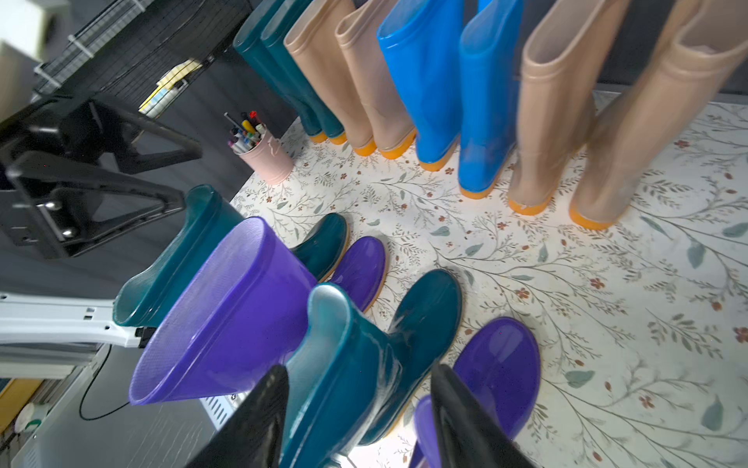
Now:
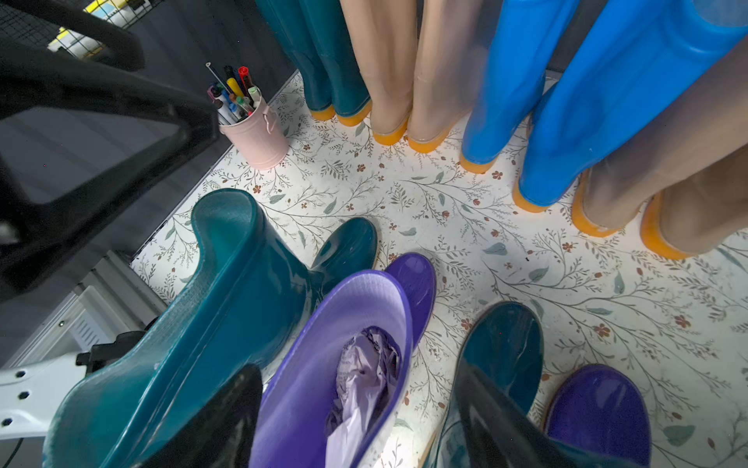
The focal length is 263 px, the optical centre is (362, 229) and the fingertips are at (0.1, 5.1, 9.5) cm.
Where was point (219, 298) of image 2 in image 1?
[191, 241]
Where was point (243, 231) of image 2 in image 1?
[203, 206]
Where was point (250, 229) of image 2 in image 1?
[206, 205]
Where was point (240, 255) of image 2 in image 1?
[202, 217]
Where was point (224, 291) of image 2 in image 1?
[193, 237]
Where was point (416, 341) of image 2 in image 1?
[365, 304]
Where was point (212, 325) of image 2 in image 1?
[186, 257]
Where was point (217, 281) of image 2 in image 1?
[189, 231]
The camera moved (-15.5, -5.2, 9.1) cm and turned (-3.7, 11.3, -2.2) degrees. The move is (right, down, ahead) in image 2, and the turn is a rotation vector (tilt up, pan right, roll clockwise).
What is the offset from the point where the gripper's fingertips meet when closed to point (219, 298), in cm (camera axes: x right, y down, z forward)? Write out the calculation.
Same point in image 1: (191, 241)
Lens distortion: small
Corrected for the turn = (191, 241) rotated by (3.7, -11.3, 2.2) degrees = (105, 216)
Shift in x = 105 - 219 = -114 px
Pixels from centre = 105 - 362 = -257 px
Depth = (focal length * move right - pixels from centre * move ahead) / shift = (263 * (-15.5) - (-257) * 9.1) / (-114) = (-4076.5 - (-2338.7)) / (-114) = -1737.8 / (-114) = 15.2 cm
Right of the camera ~ -8.2 cm
Down from the camera ~ 3.7 cm
From the fingertips = (right, down, depth) - fingertips = (-8.2, 3.7, 15.2) - (0.1, 5.1, 9.5) = (-8.3, -1.4, 5.7) cm
Between the fingers? no
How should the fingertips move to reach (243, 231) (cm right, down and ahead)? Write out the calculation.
Same point in image 1: (203, 206)
Lens distortion: small
Corrected for the turn = (203, 206) rotated by (3.7, -11.3, 2.2) degrees = (121, 175)
Shift in x = 121 - 243 = -122 px
Pixels from centre = 121 - 362 = -241 px
Depth = (focal length * move right - pixels from centre * move ahead) / shift = (263 * (-15.5) - (-241) * 9.1) / (-122) = (-4076.5 - (-2193.1)) / (-122) = -1883.4 / (-122) = 15.4 cm
Right of the camera = (x - centre x) * depth / focal length = (243 - 362) * 15.4 / 263 = -7.0 cm
Down from the camera = (y - centre y) * depth / focal length = (231 - 229) * 15.4 / 263 = 0.1 cm
From the fingertips = (right, down, depth) - fingertips = (-7.0, 0.1, 15.4) - (0.1, 5.1, 9.5) = (-7.1, -5.0, 5.9) cm
Between the fingers? no
